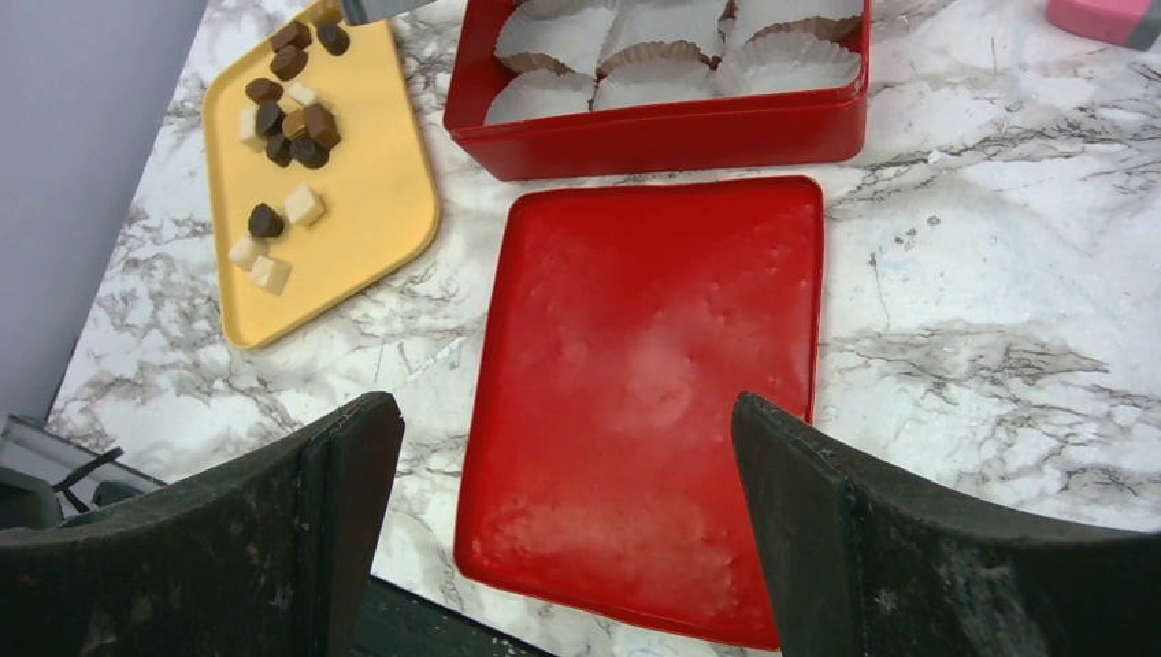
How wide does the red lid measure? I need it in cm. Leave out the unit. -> 20
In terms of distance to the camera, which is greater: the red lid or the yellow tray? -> yellow tray
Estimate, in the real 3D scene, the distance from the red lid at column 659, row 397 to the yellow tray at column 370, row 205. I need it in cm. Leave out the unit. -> 29
